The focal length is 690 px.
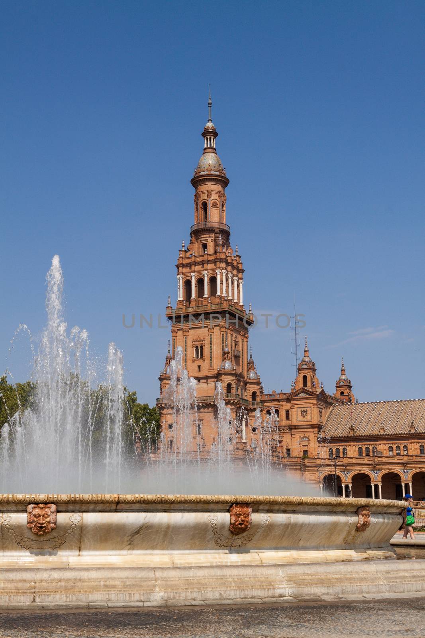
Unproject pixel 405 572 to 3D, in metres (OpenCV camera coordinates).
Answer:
(2.99, 3.92, 10.60)

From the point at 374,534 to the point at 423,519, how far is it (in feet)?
89.2

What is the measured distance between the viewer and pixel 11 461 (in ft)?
134

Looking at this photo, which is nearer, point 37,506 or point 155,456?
point 37,506

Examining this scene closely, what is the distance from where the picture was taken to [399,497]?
77438mm

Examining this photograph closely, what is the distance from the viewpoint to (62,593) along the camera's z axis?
9109 millimetres

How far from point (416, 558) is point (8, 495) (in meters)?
8.82

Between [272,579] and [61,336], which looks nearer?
[272,579]

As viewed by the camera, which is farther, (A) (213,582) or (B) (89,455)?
(B) (89,455)

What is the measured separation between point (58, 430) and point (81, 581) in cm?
2020

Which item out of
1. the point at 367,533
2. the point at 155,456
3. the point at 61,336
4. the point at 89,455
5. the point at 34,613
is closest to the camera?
the point at 34,613

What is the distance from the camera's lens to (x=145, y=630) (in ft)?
25.5

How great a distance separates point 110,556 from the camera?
10328mm

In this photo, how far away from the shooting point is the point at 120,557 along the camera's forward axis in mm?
10344

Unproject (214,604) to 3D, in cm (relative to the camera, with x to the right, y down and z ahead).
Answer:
(3, 389, 933)

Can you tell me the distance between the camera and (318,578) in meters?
10.2

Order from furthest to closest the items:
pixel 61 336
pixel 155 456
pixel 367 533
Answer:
pixel 155 456, pixel 61 336, pixel 367 533

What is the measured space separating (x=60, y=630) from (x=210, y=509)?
3.46 metres

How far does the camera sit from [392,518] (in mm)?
13102

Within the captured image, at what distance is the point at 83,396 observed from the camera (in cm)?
6016

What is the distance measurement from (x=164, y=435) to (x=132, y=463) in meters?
9.29

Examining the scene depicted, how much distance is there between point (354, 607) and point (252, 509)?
2320 millimetres

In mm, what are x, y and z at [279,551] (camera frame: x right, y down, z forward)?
(1121, 3870, 11406)
